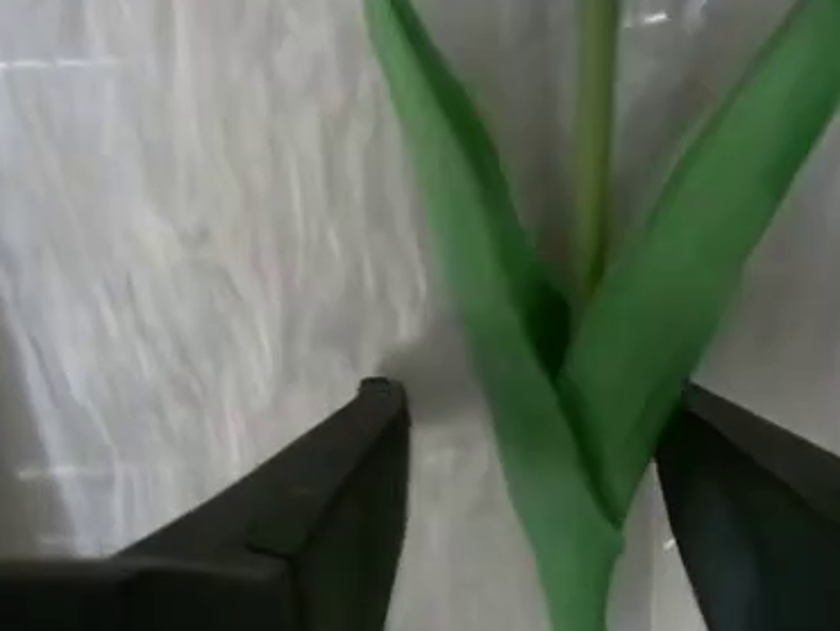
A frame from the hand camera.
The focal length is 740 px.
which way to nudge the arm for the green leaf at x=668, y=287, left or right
right
